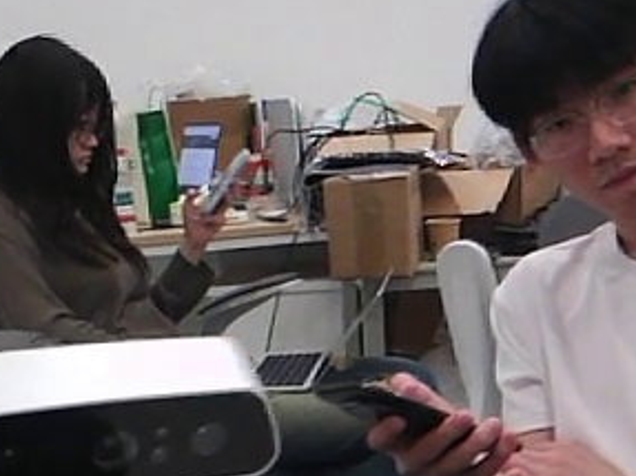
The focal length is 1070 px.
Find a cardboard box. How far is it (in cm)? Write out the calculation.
Pixel: (371, 207)
Endpoints: (369, 173), (377, 277)
Apparent size = √((377 - 369)² + (277 - 173)²) = 104 px
Real size ≈ 19.2 cm
Depth = focal length · real size / apparent size = 1070 · 19.2 / 104 = 197.5 cm
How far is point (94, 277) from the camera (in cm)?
174.6
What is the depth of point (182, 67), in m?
3.394
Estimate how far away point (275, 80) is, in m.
3.413
